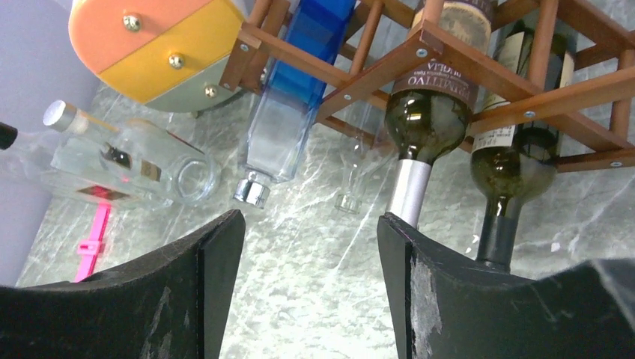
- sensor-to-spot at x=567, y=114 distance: 24.9 cm
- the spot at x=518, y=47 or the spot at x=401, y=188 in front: The spot at x=401, y=188
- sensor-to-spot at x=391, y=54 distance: 23.8 cm
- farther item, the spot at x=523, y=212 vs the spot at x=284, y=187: The spot at x=284, y=187
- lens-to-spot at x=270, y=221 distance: 47.9 cm
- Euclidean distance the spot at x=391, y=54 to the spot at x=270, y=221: 31.4 cm
